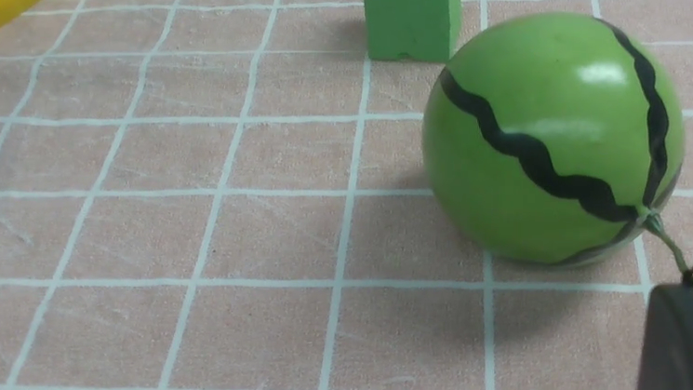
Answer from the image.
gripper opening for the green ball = 0.075 m
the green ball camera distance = 0.227 m
